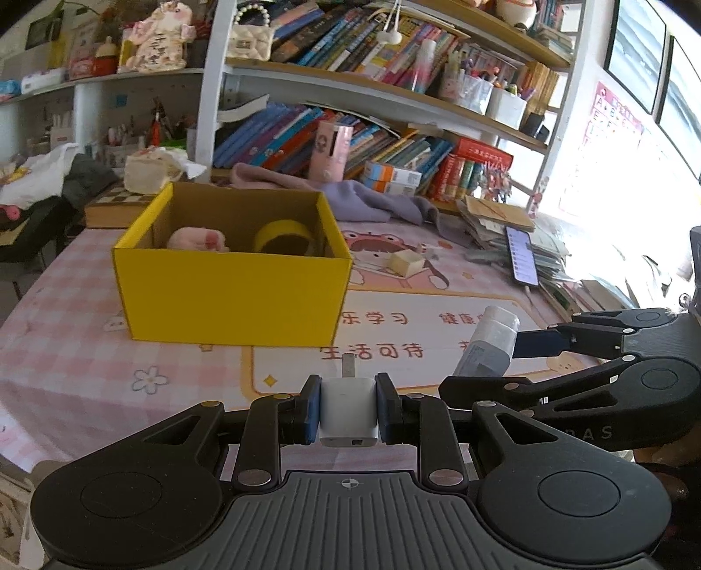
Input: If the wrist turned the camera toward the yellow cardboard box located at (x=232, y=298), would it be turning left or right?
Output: left
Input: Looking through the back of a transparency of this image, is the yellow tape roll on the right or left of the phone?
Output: right
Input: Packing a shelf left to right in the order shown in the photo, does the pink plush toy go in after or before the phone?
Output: before
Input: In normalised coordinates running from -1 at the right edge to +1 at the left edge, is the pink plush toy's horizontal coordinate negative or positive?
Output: positive
